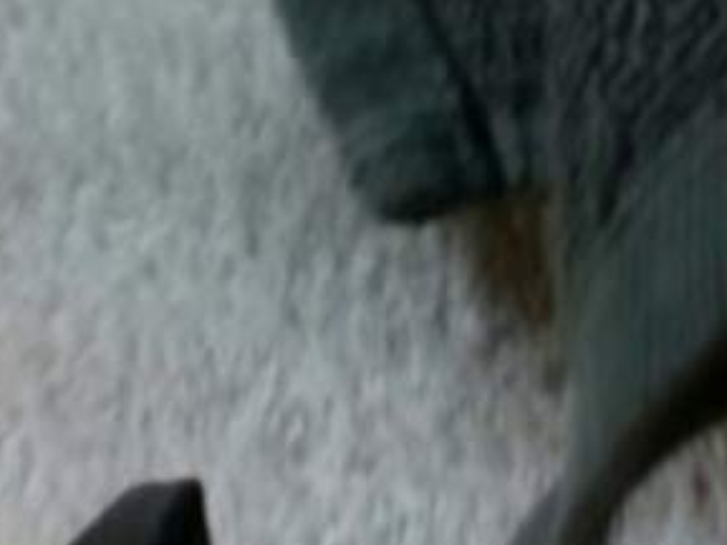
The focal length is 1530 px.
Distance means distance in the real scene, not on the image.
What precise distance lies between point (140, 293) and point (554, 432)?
5.9cm

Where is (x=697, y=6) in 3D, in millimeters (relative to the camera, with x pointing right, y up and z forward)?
(25, 20, 113)

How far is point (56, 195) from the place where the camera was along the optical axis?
7.65 inches

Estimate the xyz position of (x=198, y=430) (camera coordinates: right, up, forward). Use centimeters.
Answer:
(-2.0, -1.9, 18.9)

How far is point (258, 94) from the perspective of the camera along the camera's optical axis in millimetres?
170

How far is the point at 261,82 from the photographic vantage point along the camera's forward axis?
0.556ft

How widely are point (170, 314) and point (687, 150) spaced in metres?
0.088

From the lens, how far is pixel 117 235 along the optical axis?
19.0cm

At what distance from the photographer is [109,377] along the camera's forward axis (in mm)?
196

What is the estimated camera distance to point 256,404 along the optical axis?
182 millimetres

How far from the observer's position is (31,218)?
19.8cm

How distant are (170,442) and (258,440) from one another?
0.015 metres

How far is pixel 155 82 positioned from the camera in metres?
0.180

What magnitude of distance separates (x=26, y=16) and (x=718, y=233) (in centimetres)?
10.5

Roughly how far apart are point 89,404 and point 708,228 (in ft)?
0.349

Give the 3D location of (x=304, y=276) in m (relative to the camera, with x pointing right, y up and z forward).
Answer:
(-0.007, 0.000, 0.172)

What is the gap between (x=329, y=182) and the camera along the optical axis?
166 millimetres
